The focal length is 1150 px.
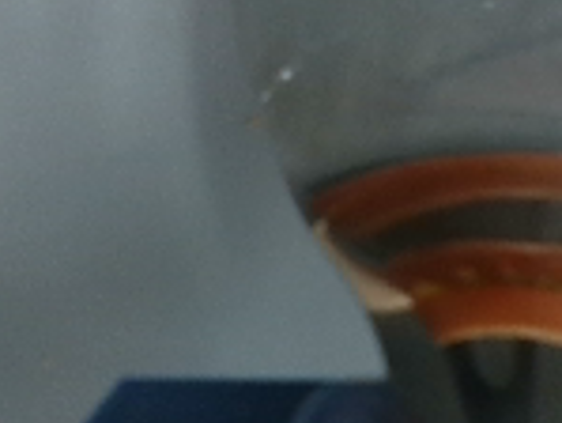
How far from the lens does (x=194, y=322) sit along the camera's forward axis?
0.432 ft

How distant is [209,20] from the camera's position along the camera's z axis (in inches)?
5.40

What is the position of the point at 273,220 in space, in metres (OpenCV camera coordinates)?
(-0.001, 0.001, 0.132)

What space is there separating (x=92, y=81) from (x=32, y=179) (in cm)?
1.3

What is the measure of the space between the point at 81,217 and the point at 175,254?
0.012 m

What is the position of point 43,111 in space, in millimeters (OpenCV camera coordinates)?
(-27, -12, 140)

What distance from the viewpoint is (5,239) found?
138 mm

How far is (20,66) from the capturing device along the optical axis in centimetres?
14.1

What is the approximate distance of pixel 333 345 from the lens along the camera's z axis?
0.128 metres

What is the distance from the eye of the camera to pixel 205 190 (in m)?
0.134

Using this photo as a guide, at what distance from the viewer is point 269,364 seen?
0.129m

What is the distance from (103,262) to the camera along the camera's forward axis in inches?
5.32

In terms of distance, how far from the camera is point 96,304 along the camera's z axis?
134mm

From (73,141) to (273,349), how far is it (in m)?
0.034

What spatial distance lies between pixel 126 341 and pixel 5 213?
21 millimetres

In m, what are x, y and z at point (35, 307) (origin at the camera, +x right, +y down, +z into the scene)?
(-0.028, 0.011, 0.136)
